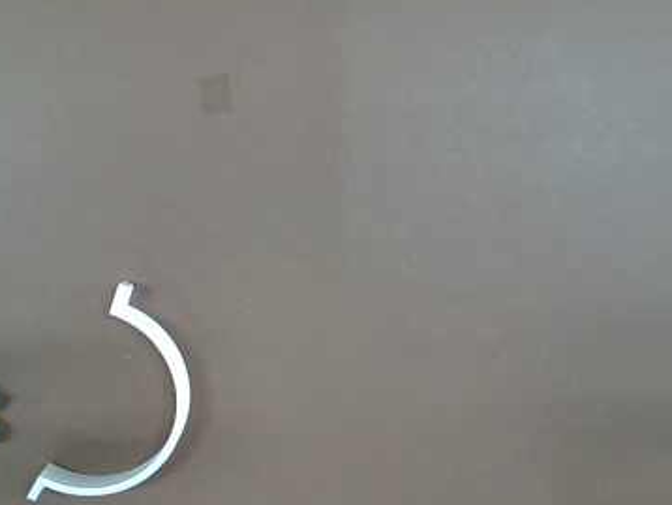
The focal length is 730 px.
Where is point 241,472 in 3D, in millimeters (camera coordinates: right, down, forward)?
(-79, 184, 595)

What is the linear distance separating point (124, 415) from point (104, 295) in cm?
10.1

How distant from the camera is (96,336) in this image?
22.87 inches

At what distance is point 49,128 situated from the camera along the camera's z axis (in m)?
0.568

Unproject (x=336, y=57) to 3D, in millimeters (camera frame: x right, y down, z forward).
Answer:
(0, -152, 578)

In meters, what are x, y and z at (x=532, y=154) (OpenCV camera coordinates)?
(0.154, -0.076, 0.592)

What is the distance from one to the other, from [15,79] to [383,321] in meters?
0.350

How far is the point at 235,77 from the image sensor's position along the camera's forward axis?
22.61 inches

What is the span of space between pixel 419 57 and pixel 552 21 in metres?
0.107

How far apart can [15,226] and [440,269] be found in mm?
344

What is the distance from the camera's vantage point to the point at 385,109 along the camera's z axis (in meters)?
0.583

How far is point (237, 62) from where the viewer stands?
1.882 ft

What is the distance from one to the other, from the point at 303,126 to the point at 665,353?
348mm

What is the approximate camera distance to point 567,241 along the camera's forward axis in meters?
0.598

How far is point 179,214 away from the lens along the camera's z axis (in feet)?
1.898

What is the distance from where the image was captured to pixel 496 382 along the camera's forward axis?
60.2 cm

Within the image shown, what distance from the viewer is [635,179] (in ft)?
1.960

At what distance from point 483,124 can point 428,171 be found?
5.6 centimetres
